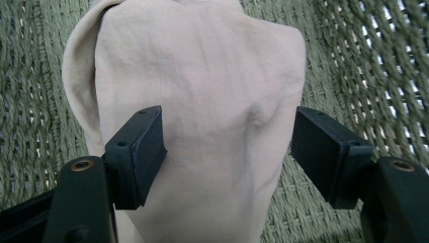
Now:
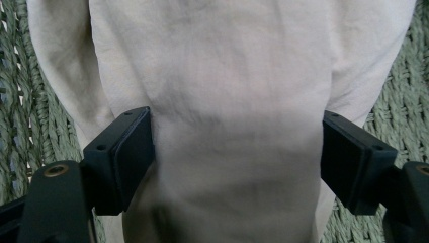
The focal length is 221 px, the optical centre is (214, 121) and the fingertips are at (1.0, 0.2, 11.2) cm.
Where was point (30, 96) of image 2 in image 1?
[49, 119]
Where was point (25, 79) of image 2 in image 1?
[45, 107]
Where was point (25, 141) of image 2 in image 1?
[45, 152]
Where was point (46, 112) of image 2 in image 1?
[58, 132]
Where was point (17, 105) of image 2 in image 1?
[40, 126]
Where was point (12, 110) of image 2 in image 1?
[37, 129]
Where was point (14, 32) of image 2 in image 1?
[38, 74]
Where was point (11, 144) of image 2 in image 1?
[36, 154]
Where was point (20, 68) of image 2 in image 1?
[42, 99]
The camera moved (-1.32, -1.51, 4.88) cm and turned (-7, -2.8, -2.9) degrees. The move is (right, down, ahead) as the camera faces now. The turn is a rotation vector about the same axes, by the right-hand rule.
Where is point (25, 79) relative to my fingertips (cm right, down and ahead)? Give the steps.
Match in image 1: (45, 107)
Lens distortion: small
Without the rotation = (45, 107) rotated by (7, 2.8, 2.9) degrees = (60, 72)
Disparity in x = 60 - 25 = 35 px
Pixels from centre = 60 - 214 = -154 px
Depth = (focal length * move right - pixels from centre * move ahead) / disparity = (221 * (-1.32) - (-154) * 4.88) / 35 = (-291.72 - (-751.52)) / 35 = 459.8 / 35 = 13.1 cm
Right of the camera ≈ -11.4 cm
Down from the camera ≈ -2.5 cm
Offset = (right, down, depth) - fingertips = (-11.4, -2.5, 13.1) - (1.0, 0.2, 11.2) = (-12.4, -2.7, 1.9) cm
Between the fingers? no
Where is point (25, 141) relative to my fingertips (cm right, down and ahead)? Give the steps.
Match in image 1: (45, 152)
Lens distortion: small
Without the rotation = (45, 152) rotated by (7, 2.8, 2.9) degrees = (62, 116)
Disparity in x = 62 - 25 = 37 px
Pixels from centre = 62 - 214 = -152 px
Depth = (focal length * move right - pixels from centre * move ahead) / disparity = (221 * (-1.32) - (-152) * 4.88) / 37 = (-291.72 - (-741.76)) / 37 = 450.04 / 37 = 12.2 cm
Right of the camera ≈ -10.6 cm
Down from the camera ≈ 1.1 cm
Offset = (right, down, depth) - fingertips = (-10.6, 1.1, 12.2) - (1.0, 0.2, 11.2) = (-11.6, 0.9, 1.0) cm
Between the fingers? no
